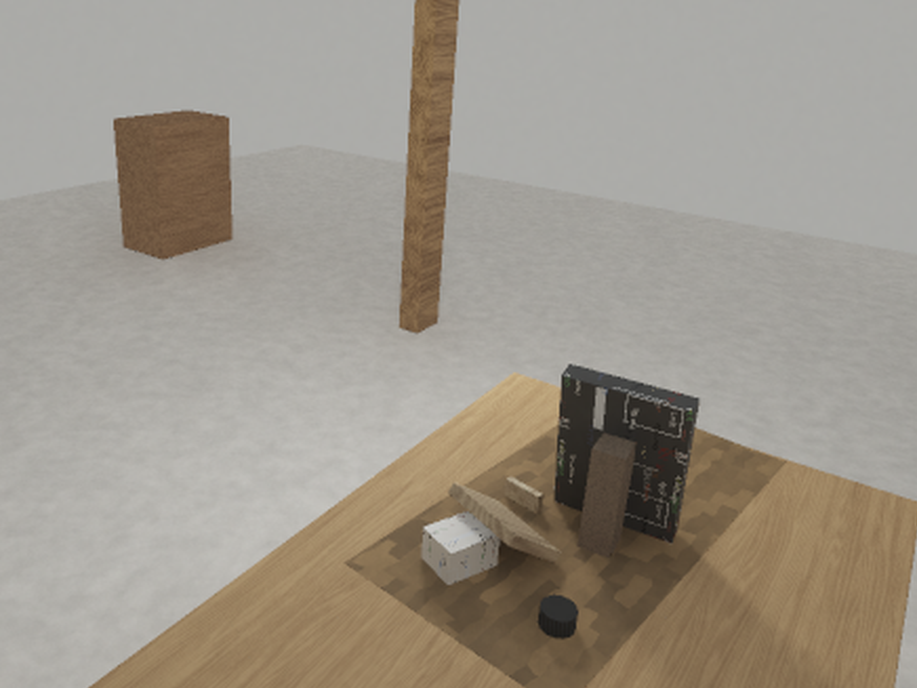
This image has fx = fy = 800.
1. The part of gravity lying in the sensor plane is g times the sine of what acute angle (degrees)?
66 degrees
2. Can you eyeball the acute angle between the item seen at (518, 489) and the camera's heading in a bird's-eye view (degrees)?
50 degrees
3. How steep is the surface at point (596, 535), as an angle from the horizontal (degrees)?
90 degrees
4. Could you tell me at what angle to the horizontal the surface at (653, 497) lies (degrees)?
79 degrees
